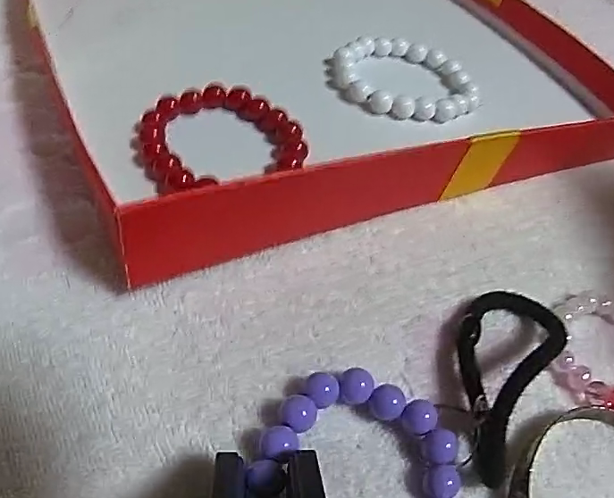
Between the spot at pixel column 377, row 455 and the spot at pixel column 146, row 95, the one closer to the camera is the spot at pixel column 377, row 455.
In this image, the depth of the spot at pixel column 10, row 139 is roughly 0.197 m.
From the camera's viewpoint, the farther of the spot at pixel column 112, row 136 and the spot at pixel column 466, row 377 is the spot at pixel column 112, row 136.
